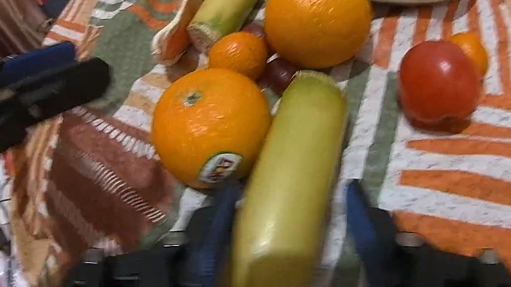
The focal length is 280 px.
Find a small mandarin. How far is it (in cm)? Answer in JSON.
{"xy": [237, 54], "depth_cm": 15.8}
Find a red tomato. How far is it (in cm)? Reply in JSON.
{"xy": [437, 86], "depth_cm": 12.5}
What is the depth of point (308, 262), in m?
0.096
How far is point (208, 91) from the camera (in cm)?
12.3
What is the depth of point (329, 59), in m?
0.155
